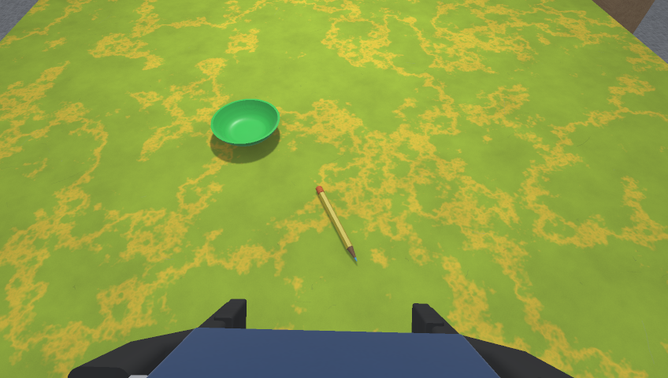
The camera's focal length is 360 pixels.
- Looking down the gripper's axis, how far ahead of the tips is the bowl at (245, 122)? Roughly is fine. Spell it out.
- Thirty-eight centimetres.
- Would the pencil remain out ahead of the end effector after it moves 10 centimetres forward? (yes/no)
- Yes.
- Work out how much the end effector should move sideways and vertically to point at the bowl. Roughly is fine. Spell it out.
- Left: twelve centimetres, then up: fifteen centimetres.
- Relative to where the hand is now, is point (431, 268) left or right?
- Right.
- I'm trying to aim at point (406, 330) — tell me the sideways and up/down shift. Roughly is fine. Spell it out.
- Right: seven centimetres, then down: eight centimetres.
